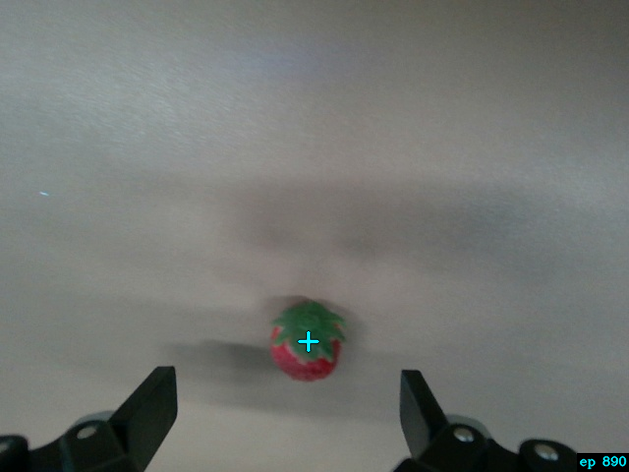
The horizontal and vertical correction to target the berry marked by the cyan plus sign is 0.7 cm right and 2.0 cm up.
